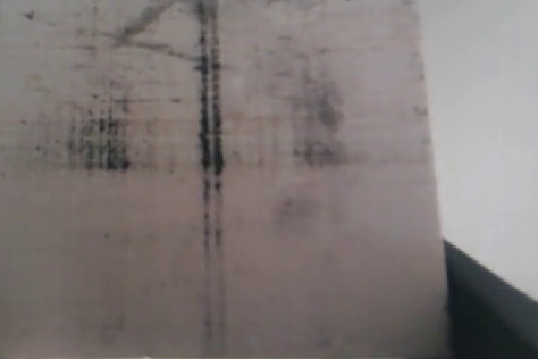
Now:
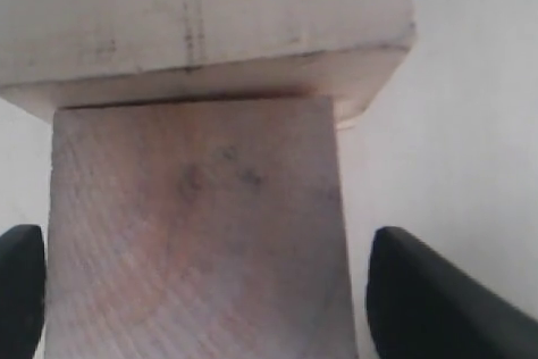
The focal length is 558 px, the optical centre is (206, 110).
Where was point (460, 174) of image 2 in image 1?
hidden
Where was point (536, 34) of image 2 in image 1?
out of view
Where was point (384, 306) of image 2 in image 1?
on the gripper
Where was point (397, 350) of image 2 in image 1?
on the gripper
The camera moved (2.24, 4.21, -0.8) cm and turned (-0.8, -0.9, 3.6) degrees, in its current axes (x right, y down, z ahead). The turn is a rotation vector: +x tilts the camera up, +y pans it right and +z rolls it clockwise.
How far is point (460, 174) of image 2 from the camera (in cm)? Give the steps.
Match in image 1: hidden, so can't triangulate
Depth by eye ≈ 16.5 cm
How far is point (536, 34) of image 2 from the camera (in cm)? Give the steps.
Match in image 1: out of view, so can't triangulate
Depth by eye ≈ 17.1 cm
